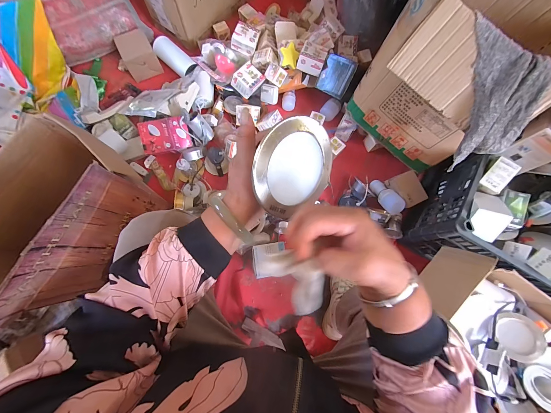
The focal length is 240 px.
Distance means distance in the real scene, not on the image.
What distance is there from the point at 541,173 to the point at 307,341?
815mm

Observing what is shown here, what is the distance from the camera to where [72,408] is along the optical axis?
164 millimetres

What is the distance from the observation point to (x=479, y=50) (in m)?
0.47

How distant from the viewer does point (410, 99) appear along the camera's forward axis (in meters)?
0.62

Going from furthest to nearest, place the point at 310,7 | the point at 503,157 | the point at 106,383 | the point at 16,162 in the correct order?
the point at 310,7 → the point at 503,157 → the point at 16,162 → the point at 106,383

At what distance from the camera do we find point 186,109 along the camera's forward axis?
799mm

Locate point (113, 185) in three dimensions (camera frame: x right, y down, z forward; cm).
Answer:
(-32.8, -4.3, 49.2)

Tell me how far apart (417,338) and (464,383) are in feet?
0.19

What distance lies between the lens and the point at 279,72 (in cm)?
83.9

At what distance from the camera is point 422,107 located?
62.1 cm

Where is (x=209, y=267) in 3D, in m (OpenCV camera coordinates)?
(-0.079, 0.072, 0.291)

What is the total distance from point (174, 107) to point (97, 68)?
438 mm

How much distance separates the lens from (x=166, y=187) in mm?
828

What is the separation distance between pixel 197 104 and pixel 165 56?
9.82 inches

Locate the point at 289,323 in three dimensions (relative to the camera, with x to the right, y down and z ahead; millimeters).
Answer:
(42, 360, 747)

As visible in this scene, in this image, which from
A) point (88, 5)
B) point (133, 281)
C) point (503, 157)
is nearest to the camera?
point (133, 281)

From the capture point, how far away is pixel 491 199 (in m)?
0.59

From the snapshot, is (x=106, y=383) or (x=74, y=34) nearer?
(x=106, y=383)

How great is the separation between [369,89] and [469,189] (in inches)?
14.51

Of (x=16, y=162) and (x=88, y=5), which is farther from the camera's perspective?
(x=88, y=5)

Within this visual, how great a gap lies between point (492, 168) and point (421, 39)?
0.36 meters

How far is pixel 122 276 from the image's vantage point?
27.2 cm

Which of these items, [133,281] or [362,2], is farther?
[362,2]
